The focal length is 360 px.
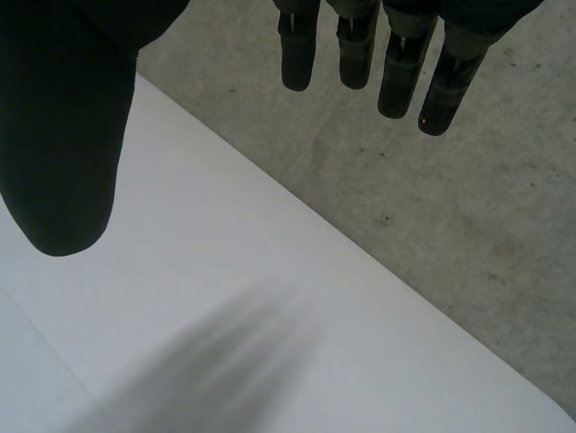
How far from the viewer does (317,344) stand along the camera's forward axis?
1.268 ft

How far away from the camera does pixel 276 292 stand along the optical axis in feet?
1.40

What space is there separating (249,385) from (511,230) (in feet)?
1.66

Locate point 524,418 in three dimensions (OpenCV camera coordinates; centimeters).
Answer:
(33.1, 28.2, 50.1)

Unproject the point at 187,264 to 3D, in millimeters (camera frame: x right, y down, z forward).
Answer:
(-110, 53, 390)

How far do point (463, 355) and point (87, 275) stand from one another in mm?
541

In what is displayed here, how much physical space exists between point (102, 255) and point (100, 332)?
3.58 inches

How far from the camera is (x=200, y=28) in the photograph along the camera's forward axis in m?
0.78

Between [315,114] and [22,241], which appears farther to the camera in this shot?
[315,114]

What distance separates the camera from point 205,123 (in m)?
0.81

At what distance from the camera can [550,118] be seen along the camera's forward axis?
21.22 inches

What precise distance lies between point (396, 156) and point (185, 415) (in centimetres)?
53.8

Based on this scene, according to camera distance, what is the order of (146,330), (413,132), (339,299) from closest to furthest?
(146,330), (339,299), (413,132)

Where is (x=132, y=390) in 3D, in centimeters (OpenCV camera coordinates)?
(-10.8, 12.2, 24.7)

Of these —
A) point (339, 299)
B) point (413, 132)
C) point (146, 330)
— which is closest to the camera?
point (146, 330)

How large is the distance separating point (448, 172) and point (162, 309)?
1.681 feet

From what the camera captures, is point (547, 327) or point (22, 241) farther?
point (547, 327)

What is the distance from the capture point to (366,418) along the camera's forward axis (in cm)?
33.6

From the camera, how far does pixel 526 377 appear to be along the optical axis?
612mm

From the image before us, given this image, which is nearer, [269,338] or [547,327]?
[269,338]

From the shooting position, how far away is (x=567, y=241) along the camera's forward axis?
556mm

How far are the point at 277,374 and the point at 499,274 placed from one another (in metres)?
0.47

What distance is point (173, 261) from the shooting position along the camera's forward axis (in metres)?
0.38
